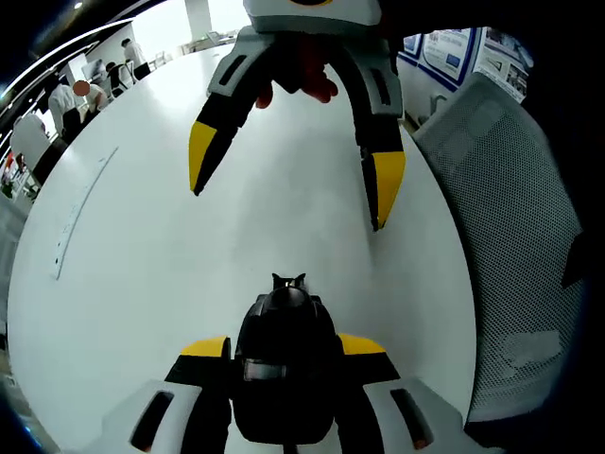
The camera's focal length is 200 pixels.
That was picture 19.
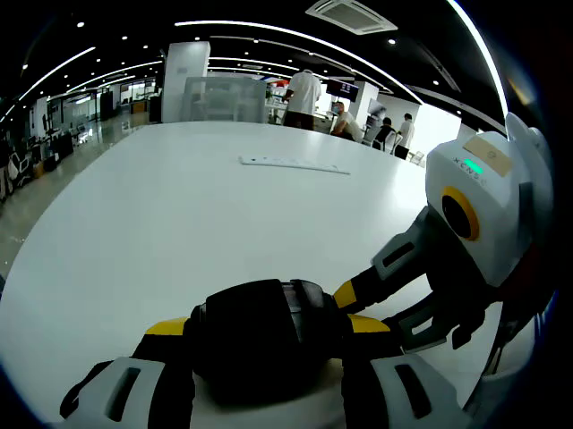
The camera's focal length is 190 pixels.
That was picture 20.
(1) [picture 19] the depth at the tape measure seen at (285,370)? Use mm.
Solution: ~63 mm.
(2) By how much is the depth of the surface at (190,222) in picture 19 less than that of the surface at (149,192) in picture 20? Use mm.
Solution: 70 mm.
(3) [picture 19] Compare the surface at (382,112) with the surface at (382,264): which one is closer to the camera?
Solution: The surface at (382,112).
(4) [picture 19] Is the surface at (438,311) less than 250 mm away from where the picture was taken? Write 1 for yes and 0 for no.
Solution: 1
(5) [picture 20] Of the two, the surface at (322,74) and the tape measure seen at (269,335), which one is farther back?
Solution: The surface at (322,74).
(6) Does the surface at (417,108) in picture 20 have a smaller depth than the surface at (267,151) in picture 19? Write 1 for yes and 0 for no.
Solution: 0
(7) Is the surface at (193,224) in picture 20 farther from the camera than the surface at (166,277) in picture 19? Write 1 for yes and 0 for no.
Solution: 1
